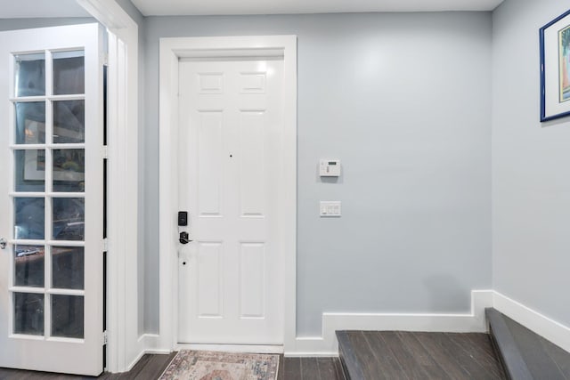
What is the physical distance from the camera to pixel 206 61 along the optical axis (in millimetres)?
2102

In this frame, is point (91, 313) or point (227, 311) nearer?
point (91, 313)

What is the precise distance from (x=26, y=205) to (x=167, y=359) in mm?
1465

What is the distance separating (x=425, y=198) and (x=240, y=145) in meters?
1.48

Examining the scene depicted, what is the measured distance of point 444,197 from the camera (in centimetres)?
201

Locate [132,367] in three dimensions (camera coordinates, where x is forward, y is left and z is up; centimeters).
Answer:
(186, 107, -125)

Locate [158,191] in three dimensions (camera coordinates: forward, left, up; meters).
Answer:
(2.04, 0.97, -0.01)

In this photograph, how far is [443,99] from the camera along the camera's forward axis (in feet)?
6.59

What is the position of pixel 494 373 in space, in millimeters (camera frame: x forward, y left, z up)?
(1539, -1219, -1066)

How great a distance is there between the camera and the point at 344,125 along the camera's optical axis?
2.02 m

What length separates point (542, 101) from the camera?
1627 millimetres

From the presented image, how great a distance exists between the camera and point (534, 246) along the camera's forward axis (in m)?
1.71

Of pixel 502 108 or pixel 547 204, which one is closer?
pixel 547 204

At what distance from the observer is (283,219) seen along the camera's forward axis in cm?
205

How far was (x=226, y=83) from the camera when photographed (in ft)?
6.86

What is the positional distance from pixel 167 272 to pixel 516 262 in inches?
98.8

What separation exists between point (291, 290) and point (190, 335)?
0.91 meters

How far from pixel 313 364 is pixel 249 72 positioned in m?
2.23

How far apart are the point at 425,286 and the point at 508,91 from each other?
1.53 metres

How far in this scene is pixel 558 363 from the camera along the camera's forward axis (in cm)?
141
